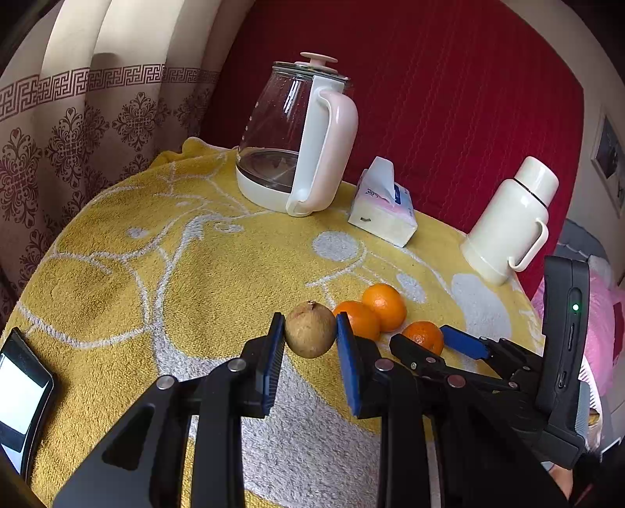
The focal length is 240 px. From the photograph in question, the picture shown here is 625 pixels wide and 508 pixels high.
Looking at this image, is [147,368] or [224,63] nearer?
[147,368]

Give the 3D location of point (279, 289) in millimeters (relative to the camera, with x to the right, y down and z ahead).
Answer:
(-26, 27, 205)

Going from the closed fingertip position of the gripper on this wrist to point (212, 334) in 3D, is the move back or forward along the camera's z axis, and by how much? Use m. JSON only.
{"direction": "forward", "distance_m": 0.027}

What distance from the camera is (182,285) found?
0.17 m

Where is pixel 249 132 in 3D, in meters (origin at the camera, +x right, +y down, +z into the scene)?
(-0.079, -0.162, 0.272)

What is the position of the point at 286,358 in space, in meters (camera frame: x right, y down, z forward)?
(-0.017, 0.073, 0.163)

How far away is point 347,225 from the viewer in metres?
0.33

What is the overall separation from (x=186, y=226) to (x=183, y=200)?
7.4cm

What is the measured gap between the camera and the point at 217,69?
0.64m

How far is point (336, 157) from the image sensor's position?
211mm

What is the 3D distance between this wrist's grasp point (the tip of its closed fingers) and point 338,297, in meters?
0.09

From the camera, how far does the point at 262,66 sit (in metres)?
0.67

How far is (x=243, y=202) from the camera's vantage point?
0.994 feet

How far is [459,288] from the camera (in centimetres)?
30.0

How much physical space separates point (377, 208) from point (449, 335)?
7.37 inches

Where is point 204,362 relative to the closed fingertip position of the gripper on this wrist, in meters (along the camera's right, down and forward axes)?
(-0.070, 0.035, 0.008)

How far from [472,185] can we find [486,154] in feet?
0.50

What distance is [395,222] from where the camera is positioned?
12.36 inches

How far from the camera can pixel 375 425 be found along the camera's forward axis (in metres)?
0.14

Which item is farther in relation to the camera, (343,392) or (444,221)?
(444,221)

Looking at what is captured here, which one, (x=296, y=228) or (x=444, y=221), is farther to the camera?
(x=444, y=221)

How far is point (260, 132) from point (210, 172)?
10.4cm

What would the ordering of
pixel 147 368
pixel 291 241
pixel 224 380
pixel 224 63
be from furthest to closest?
pixel 224 63 → pixel 291 241 → pixel 147 368 → pixel 224 380

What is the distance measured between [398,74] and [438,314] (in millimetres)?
838

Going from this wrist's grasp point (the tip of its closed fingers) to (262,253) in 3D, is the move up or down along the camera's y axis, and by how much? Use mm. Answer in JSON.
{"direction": "up", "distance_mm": 40}

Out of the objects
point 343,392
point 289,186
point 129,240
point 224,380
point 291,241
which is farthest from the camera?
point 289,186

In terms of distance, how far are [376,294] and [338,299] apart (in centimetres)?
3.7
